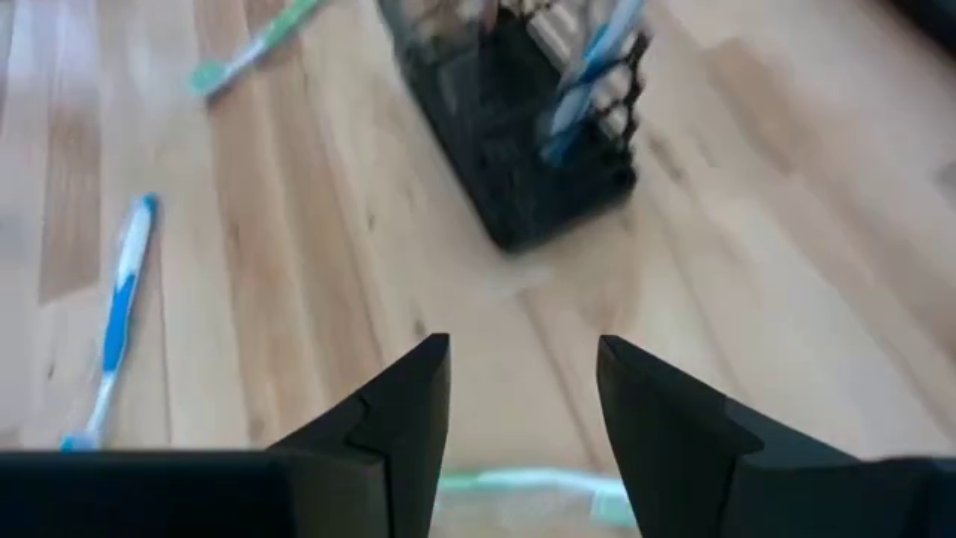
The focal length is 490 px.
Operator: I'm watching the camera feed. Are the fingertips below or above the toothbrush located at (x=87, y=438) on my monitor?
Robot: In the photo, the fingertips are above the toothbrush located at (x=87, y=438).
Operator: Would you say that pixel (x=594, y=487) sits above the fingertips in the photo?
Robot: No.
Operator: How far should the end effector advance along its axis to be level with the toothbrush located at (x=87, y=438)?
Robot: That'd be 122 mm.
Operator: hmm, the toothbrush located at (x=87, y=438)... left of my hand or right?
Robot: Left, as far as I can tell.
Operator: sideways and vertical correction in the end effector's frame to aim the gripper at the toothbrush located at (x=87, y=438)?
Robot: Move 228 mm to the left and 125 mm down.
